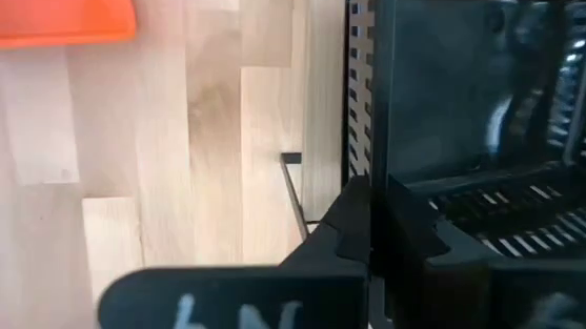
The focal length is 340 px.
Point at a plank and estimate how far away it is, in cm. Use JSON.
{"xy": [34, 67], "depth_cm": 27.4}
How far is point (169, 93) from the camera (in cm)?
30.0
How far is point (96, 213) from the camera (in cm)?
30.9
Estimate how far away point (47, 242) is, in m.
0.306
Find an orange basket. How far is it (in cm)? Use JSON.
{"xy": [66, 6], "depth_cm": 26.8}
